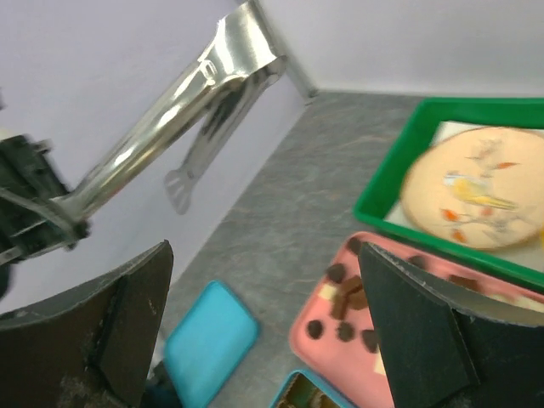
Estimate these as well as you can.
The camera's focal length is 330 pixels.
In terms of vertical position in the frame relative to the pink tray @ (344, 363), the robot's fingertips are further up.
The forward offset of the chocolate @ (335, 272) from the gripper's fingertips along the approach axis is 18.0 cm.
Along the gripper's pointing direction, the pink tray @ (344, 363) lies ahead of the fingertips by 4.8 cm.
